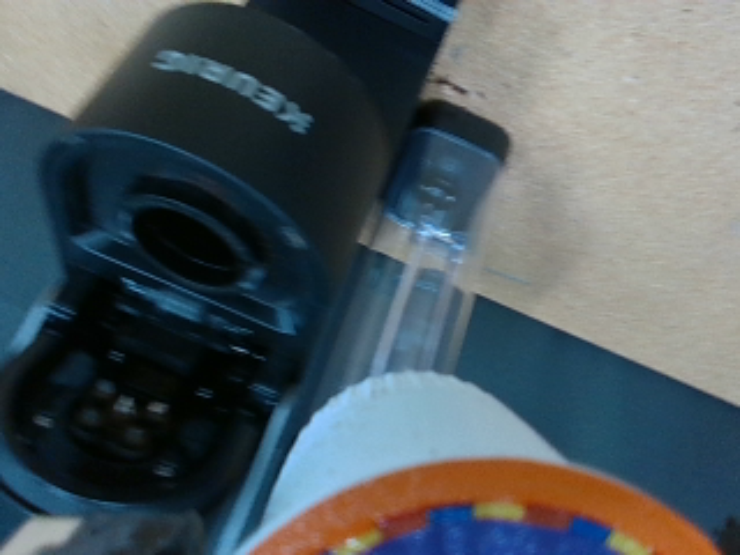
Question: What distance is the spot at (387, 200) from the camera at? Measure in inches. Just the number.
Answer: 20.1

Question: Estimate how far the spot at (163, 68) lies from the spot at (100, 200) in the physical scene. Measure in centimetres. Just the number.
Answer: 6.6

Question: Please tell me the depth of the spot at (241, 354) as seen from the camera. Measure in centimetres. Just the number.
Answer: 32.2

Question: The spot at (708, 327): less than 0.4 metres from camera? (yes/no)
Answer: No

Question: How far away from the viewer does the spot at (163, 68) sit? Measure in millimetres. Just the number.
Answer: 252

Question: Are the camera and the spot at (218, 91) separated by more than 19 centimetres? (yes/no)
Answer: Yes

